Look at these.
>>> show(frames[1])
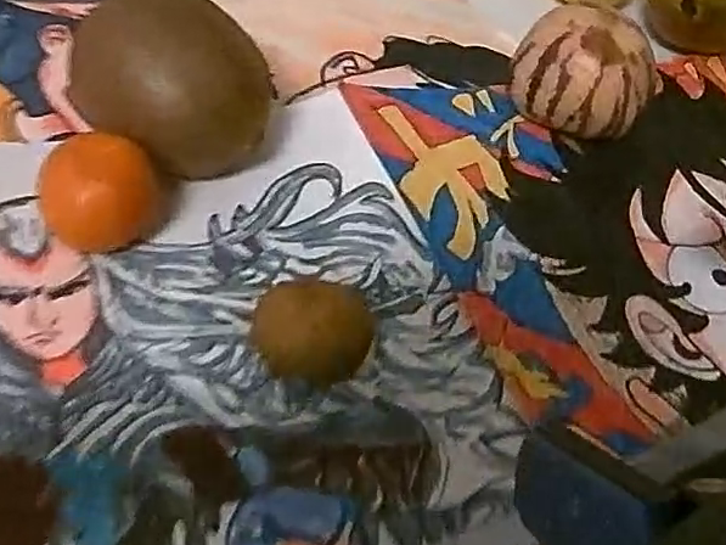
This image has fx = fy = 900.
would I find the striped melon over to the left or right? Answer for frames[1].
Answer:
right
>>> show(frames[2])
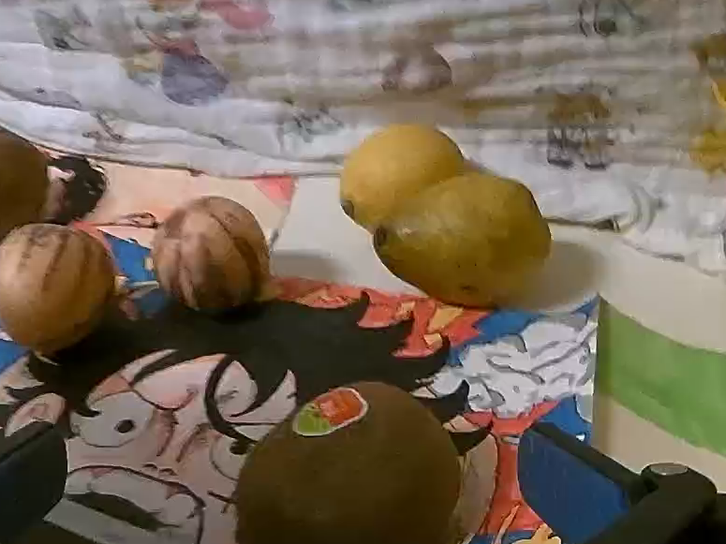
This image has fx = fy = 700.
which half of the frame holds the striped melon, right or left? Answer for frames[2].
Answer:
left
